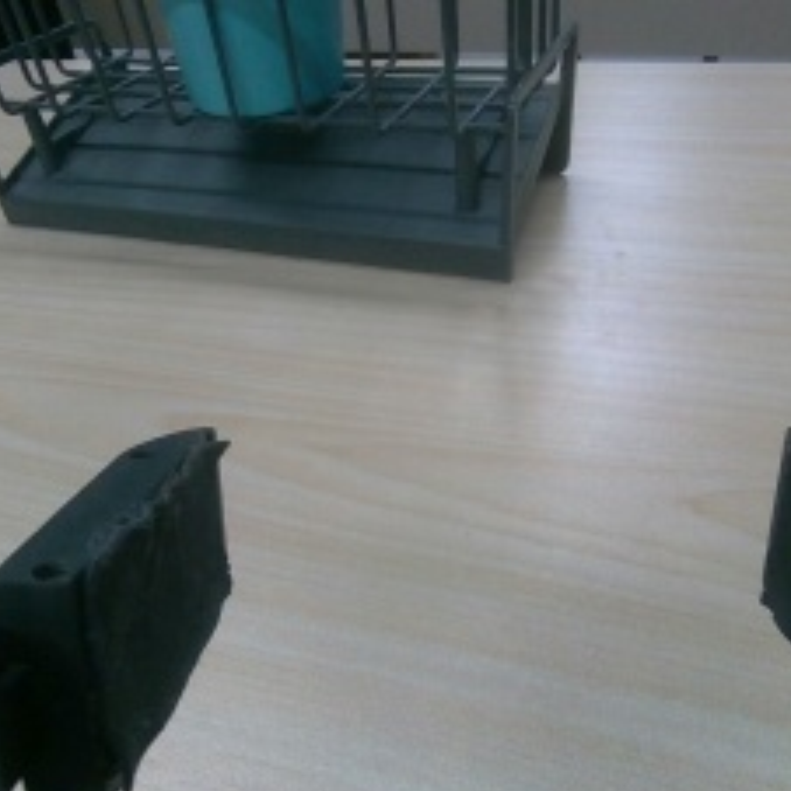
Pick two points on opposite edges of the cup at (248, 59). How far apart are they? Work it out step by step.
Real span ~ 5.8 cm
Endpoints: (176, 59), (341, 59)
Span in the image = 341 - 176 = 165 px
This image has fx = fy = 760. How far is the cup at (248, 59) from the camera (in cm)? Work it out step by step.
Distance = focal length * real span / span in the image = 760 * 5.8 / 165 = 26.7 cm
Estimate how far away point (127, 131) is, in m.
0.33
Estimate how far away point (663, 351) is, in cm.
22.9
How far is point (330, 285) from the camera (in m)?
0.27
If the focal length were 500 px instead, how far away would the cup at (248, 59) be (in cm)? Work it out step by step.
Distance = focal length * real span / span in the image = 500 * 5.8 / 165 = 17.6 cm
